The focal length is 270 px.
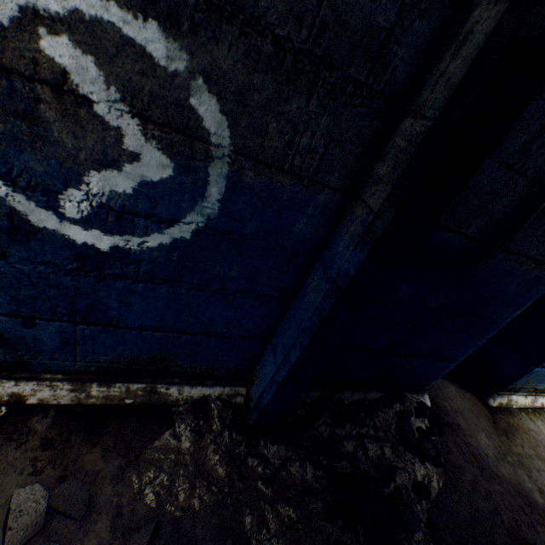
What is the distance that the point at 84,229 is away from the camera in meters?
1.04

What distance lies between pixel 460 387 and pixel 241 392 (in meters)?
2.60

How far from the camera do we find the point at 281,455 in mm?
1698

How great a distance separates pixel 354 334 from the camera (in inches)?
70.6

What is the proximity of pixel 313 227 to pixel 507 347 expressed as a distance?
3080mm

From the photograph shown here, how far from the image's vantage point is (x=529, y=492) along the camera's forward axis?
2268 millimetres

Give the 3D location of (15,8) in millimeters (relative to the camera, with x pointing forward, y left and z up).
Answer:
(671, 633, 649)

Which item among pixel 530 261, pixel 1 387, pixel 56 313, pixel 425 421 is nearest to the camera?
pixel 56 313

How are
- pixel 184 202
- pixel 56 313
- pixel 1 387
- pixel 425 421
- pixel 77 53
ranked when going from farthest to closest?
pixel 425 421, pixel 1 387, pixel 56 313, pixel 184 202, pixel 77 53

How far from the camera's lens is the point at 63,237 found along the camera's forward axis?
3.42 ft

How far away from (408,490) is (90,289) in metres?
2.24

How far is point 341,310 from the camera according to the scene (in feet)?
3.72

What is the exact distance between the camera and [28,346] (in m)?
1.35

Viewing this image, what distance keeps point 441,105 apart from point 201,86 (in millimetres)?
732

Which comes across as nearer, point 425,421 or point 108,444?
point 108,444

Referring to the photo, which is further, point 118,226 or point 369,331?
point 369,331

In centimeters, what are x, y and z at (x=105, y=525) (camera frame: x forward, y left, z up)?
(125, 77, -116)

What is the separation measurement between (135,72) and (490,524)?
10.7ft

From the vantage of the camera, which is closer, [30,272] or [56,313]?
[30,272]

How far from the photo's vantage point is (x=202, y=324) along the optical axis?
1473 mm

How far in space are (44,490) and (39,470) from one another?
5.4 inches

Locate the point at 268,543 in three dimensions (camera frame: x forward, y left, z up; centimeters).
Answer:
(139, 2, -138)

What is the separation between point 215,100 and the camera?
0.86 m
